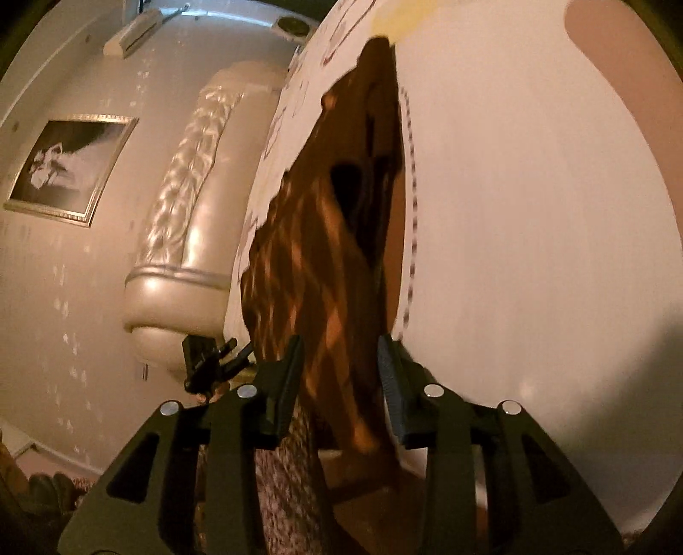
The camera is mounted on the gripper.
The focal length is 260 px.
camera range to the spot at (541,402): 5.5 cm
depth reading for the spot at (489,132): 8.9 cm
depth to the spot at (156,398): 116.7 cm
distance camera to the spot at (151,334): 99.9 cm
the spot at (407,243) vs the spot at (524,213) nearer: the spot at (524,213)
